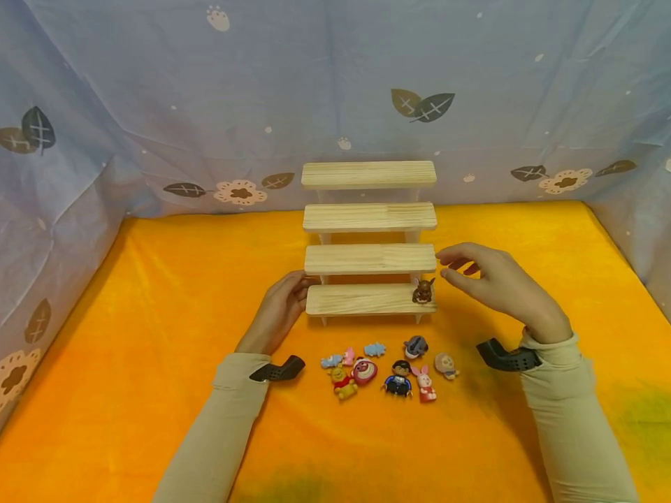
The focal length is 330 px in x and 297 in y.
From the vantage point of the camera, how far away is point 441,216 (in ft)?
2.171

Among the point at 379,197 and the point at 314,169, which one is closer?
the point at 314,169

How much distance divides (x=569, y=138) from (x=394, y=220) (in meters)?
0.327

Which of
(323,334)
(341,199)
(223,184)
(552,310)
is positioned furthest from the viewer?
(341,199)

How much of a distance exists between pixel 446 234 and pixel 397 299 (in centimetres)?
22.7

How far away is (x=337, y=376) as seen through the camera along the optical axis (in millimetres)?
465

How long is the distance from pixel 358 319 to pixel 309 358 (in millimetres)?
101

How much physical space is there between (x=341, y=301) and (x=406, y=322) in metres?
0.121

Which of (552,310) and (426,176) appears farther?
(426,176)

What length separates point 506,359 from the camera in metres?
0.351

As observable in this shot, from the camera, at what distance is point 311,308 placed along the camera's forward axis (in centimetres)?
49.7

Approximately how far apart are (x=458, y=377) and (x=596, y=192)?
50.6 cm

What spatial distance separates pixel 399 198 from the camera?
0.641 m

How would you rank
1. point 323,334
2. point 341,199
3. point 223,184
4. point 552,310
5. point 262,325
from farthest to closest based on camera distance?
point 341,199, point 223,184, point 323,334, point 262,325, point 552,310

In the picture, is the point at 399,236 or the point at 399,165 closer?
the point at 399,165

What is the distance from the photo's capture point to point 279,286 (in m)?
0.500

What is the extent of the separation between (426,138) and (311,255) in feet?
0.898

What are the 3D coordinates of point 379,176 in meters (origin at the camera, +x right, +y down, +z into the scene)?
(0.066, -0.125, 0.484)

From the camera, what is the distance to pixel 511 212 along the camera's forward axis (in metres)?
0.652

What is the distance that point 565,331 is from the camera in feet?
1.062

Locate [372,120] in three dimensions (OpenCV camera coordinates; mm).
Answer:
(55, -218, 486)

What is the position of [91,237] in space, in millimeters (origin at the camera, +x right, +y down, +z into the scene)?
(-393, -24, 569)

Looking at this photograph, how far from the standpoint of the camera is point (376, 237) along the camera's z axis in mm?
666
